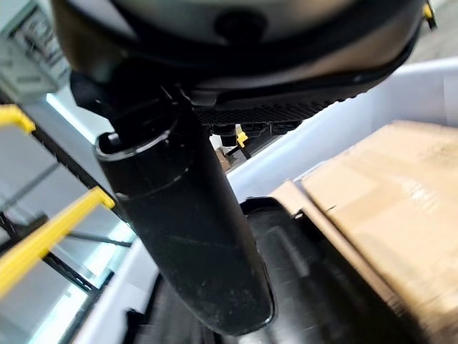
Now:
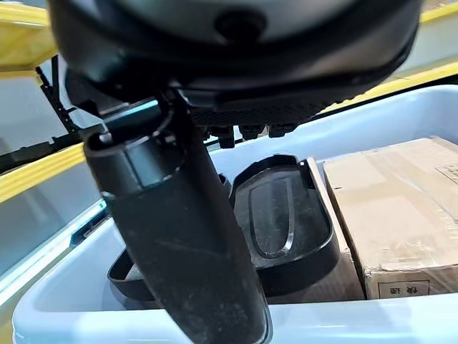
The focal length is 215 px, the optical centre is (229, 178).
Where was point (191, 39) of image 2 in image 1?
on the gripper
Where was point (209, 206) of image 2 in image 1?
on the gripper
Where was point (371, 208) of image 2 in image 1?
[382, 223]
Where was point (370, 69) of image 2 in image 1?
on the gripper
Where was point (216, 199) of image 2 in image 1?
on the gripper
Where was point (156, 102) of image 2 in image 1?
moved
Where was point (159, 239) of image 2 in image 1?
on the gripper
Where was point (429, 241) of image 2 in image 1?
out of view
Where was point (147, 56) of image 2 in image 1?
on the gripper
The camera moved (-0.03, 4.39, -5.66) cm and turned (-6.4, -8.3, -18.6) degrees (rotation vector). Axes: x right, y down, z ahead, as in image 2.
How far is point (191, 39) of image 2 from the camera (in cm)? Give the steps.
In image 1: it moves with the camera, so can't triangulate
Depth ~ 4.7 cm
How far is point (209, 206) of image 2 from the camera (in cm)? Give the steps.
In image 1: it moves with the camera, so can't triangulate
Depth ~ 7.4 cm
